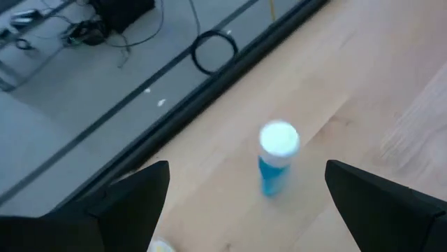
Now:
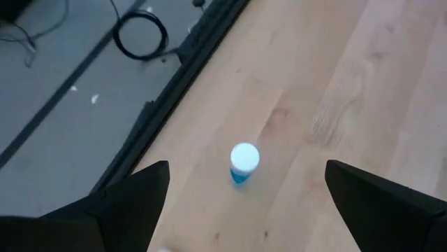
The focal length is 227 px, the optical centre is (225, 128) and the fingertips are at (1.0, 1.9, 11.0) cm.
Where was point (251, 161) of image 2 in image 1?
[285, 144]
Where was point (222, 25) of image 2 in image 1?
[290, 21]
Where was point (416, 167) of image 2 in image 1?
out of view
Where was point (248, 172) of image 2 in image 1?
[283, 161]
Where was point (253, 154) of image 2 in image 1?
[290, 137]
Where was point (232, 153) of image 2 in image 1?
[262, 133]
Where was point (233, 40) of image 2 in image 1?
[299, 39]
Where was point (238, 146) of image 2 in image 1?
[272, 125]
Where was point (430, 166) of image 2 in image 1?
out of view
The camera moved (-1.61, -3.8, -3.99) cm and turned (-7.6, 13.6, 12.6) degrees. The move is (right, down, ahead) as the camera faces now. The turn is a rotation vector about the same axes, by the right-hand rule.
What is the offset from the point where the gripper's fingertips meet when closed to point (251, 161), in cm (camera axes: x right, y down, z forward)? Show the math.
In image 1: (285, 144)
Lens distortion: small
With the camera's turn undone = (285, 144) rotated by (7.6, -13.6, -12.6) degrees = (229, 107)
Shift in y = 107 - 161 = -54 px
Pixels from centre = 107 - 128 = -21 px
Depth = (focal length * move down - pixels from centre * move ahead) / shift = (227 * (-3.8) - (-21) * (-3.99)) / (-54) = (-862.6 - 83.79) / (-54) = -946.39 / (-54) = 17.5 cm
Right of the camera = (x - centre x) * depth / focal length = (251 - 225) * 17.5 / 227 = 2.0 cm
Down from the camera = (y - centre y) * depth / focal length = (161 - 128) * 17.5 / 227 = 2.5 cm
From the fingertips = (right, down, depth) - fingertips = (2.0, 2.5, 17.5) - (1.0, 1.9, 11.0) = (1.0, 0.6, 6.5) cm
Between the fingers? no
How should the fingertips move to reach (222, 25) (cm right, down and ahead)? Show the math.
In image 1: (290, 21)
Lens distortion: small
With the camera's turn undone = (290, 21) rotated by (7.6, -13.6, -12.6) degrees = (208, -21)
Shift in y = -21 - 25 = -46 px
Pixels from centre = -21 - 128 = -149 px
Depth = (focal length * move down - pixels from centre * move ahead) / shift = (227 * (-3.8) - (-149) * (-3.99)) / (-46) = (-862.6 - 594.51) / (-46) = -1457.11 / (-46) = 31.7 cm
Right of the camera = (x - centre x) * depth / focal length = (222 - 225) * 31.7 / 227 = -0.4 cm
Down from the camera = (y - centre y) * depth / focal length = (25 - 128) * 31.7 / 227 = -14.4 cm
From the fingertips = (right, down, depth) - fingertips = (-0.4, -14.4, 31.7) - (1.0, 1.9, 11.0) = (-1.4, -16.3, 20.7) cm
Between the fingers? no
